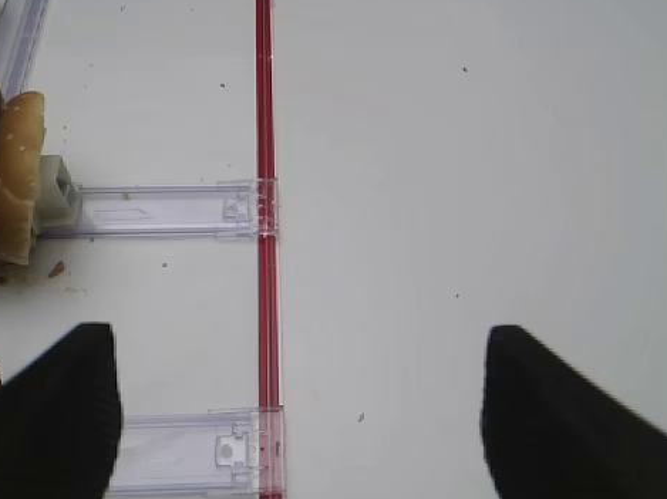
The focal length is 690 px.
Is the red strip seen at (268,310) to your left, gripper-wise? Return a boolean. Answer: true
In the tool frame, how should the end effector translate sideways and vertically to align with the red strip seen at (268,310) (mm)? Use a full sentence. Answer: To line the gripper up with the red strip seen at (268,310) in its own frame, it should move 17 millimetres to the left and 124 millimetres down.
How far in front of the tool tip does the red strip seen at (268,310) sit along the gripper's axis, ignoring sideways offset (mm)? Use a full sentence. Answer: Moving straight along its axis, the tool tip reaches the level of the red strip seen at (268,310) after 221 millimetres.
